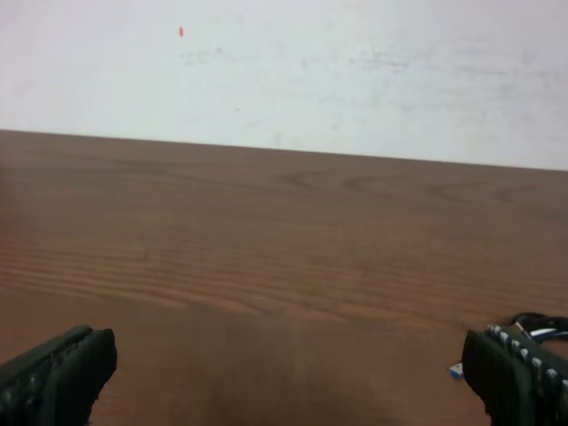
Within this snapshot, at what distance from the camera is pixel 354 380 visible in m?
0.27

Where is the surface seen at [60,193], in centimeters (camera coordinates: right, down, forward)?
(-27.5, -2.4, 47.9)

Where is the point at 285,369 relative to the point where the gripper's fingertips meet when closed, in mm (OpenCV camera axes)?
(0, 80, 184)

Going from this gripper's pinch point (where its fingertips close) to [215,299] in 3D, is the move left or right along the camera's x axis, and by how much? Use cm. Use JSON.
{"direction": "left", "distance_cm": 6.0}

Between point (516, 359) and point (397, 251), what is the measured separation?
1.105 ft

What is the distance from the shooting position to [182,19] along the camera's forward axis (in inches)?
21.06

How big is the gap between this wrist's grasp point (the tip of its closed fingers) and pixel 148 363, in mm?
223

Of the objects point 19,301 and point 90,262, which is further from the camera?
point 90,262

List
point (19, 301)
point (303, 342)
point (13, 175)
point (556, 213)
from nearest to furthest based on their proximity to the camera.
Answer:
1. point (303, 342)
2. point (19, 301)
3. point (556, 213)
4. point (13, 175)

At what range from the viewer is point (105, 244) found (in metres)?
0.40

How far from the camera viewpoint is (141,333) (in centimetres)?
30.3

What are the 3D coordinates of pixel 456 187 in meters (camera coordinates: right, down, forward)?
(0.241, -0.036, 0.531)

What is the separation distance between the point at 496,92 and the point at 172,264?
502 millimetres

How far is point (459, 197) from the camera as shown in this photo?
508mm

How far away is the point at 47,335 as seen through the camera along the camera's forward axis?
0.30 metres

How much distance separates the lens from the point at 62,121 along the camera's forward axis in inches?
24.87

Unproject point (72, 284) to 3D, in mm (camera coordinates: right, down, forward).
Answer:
(-188, 64, 345)

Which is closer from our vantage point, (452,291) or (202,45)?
(452,291)

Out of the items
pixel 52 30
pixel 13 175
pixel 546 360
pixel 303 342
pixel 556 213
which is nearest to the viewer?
pixel 546 360

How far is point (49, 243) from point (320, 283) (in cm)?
27.8

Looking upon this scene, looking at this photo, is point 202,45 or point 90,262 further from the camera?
point 202,45

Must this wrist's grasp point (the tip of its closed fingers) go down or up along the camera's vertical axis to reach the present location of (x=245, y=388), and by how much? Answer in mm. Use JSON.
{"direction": "down", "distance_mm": 88}

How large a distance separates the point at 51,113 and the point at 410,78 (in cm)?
56.4

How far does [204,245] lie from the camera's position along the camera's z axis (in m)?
0.40

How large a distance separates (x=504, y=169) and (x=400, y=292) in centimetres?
36.2

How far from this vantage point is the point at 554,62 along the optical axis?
517 millimetres

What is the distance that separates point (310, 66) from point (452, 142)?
0.25 m
